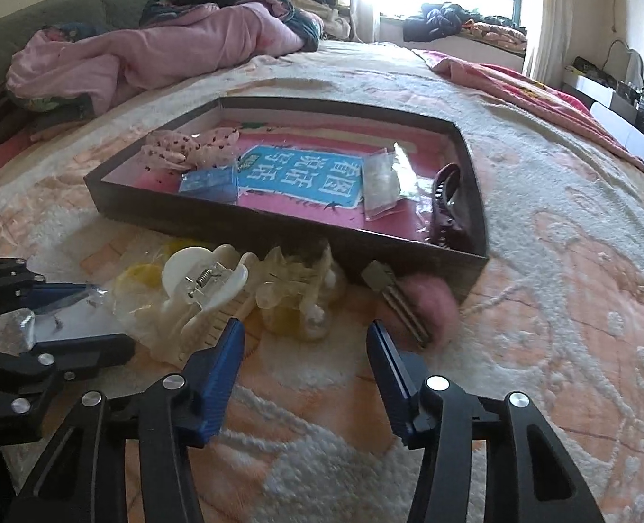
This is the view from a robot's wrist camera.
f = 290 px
- From the camera's point of view, which is nearer: the key at [396, 296] or the dark red clip at [448, 208]?
- Of the key at [396, 296] and the dark red clip at [448, 208], the shallower in depth is the key.
- From the camera's point of view, which is nearer: the spot at pixel [364, 496] or the pink fuzzy ball at [428, 300]?
- Of the spot at pixel [364, 496] and the pink fuzzy ball at [428, 300], the shallower in depth is the spot at pixel [364, 496].
- From the camera's point of view, which is nearer: the pink quilt at [156, 47] or the white clip at [204, 279]?
- Of the pink quilt at [156, 47] and the white clip at [204, 279], the shallower in depth is the white clip.
- From the camera's point of view, which is nearer: the spot at pixel [303, 250] or the spot at pixel [478, 469]?
- Of the spot at pixel [303, 250] and the spot at pixel [478, 469], the shallower in depth is the spot at pixel [478, 469].
- From the camera's point of view, which is nearer: the spot at pixel [299, 455] or the spot at pixel [396, 228]?
- Of the spot at pixel [299, 455] and the spot at pixel [396, 228], the shallower in depth is the spot at pixel [299, 455].
- From the camera's point of view, which is nearer: the spot at pixel [256, 449] or the spot at pixel [342, 346]?
- Of the spot at pixel [256, 449] and the spot at pixel [342, 346], the shallower in depth is the spot at pixel [256, 449].
- how far between the dark red clip at [448, 208] and the key at [396, 296]
(in centimetres)
- Going straight from the dark red clip at [448, 208] to the key at [396, 296] covers 7.4 cm.
